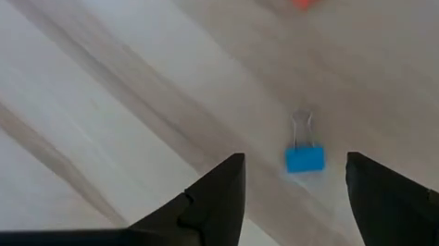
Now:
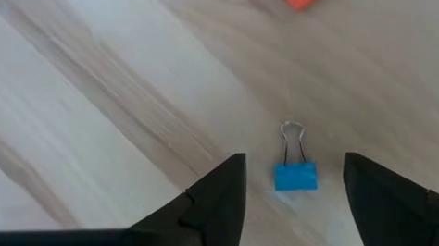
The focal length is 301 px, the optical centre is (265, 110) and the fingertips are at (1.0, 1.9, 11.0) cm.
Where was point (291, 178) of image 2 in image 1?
[301, 161]
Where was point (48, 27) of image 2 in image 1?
[69, 27]
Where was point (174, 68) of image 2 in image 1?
[189, 64]
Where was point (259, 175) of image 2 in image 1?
[272, 159]
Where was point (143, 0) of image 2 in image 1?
[156, 1]
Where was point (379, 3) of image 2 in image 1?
out of view
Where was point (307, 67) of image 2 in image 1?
[311, 60]
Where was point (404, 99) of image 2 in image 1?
[404, 87]
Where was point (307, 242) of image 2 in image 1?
[317, 216]
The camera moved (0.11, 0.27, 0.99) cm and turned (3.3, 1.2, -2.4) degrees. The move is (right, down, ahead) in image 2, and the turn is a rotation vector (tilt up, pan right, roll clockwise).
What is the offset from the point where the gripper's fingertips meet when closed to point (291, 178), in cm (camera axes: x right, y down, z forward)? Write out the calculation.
Same point in image 1: (301, 161)
Lens distortion: small
Corrected for the turn = (301, 161) rotated by (-3.3, -1.2, 2.4) degrees = (292, 180)
Parallax in y = 180 - 178 = 2 px, too small to triangulate
Depth ≈ 10.8 cm
Right of the camera = (x - centre x) × depth / focal length = (291 - 265) × 10.8 / 301 = 0.9 cm
Down from the camera = (y - centre y) × depth / focal length = (178 - 110) × 10.8 / 301 = 2.4 cm
From the fingertips = (right, down, depth) - fingertips = (0.9, 2.4, 10.8) - (1.0, 1.9, 11.0) = (-0.1, 0.5, -0.2) cm
If I closed now, would that point be between the fingertips? yes
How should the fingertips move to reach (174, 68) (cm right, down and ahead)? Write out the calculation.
Same point in image 1: (189, 64)
Lens distortion: small
Corrected for the turn = (189, 64) rotated by (-3.3, -1.2, 2.4) degrees = (184, 78)
Parallax in x = 184 - 174 = 10 px
Pixels from centre = 184 - 265 = -81 px
Depth = (focal length × move right - pixels from centre × move ahead) / parallax = (301 × 0.11 - (-81) × 0.99) / 10 = (33.11 - (-80.19)) / 10 = 113.3 / 10 = 11.3 cm
Right of the camera = (x - centre x) × depth / focal length = (174 - 265) × 11.3 / 301 = -3.4 cm
Down from the camera = (y - centre y) × depth / focal length = (68 - 110) × 11.3 / 301 = -1.6 cm
From the fingertips = (right, down, depth) - fingertips = (-3.4, -1.6, 11.3) - (1.0, 1.9, 11.0) = (-4.4, -3.5, 0.3) cm
If I closed now, would that point be between the fingertips? no
